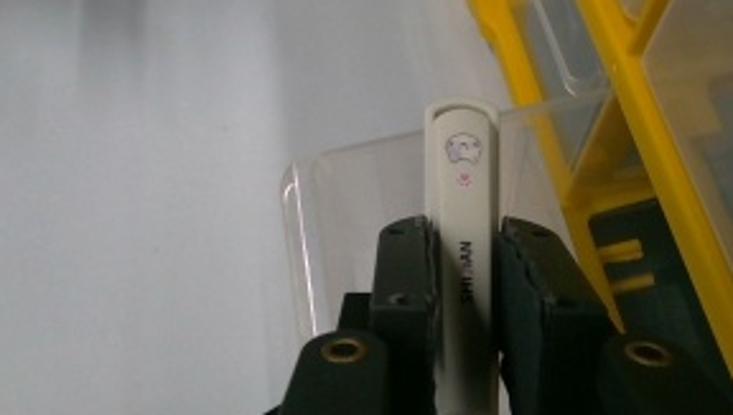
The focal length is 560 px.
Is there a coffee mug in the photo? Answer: No, there isn't one.
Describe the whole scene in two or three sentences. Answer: Two dark gripper jaws hold a slim, off-white item with a small cartoon face and dark lettering on it. Behind it is a clear plastic lid or tray, with part of a yellow-framed case on the right. The surface on the left is pale grey and mostly bare.
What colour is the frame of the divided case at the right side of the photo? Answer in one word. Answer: Yellow
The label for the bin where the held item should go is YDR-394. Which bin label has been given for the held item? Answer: The held item should go in the bin labelled YDR-394.
How far off is the slim white nail clipper located at column 464, row 260 from whoever took this picture in centimetres? Return JSON. Answer: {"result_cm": 8.9}
